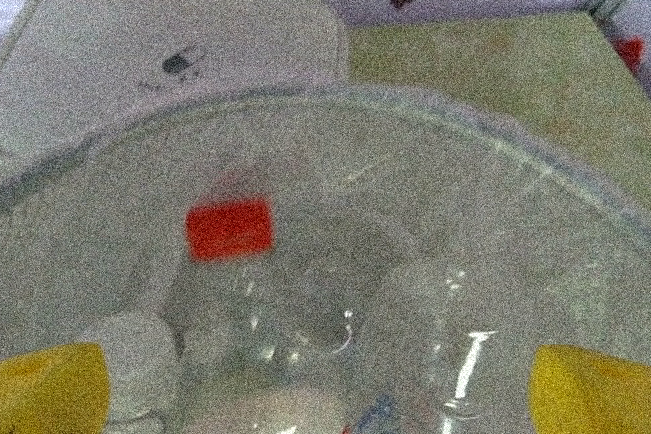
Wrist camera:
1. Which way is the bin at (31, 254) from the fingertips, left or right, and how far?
3 inches left
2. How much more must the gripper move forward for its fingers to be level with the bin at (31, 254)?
2 inches
